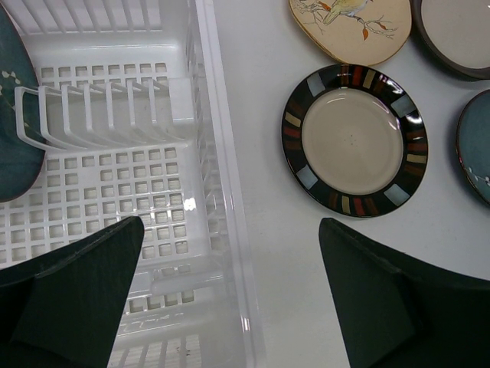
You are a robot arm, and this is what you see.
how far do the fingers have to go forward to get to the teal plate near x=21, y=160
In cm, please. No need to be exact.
around 13 cm

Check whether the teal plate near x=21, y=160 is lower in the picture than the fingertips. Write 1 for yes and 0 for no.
0

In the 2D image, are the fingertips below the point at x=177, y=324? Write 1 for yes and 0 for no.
0

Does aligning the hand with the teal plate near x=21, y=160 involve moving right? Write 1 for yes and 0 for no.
0

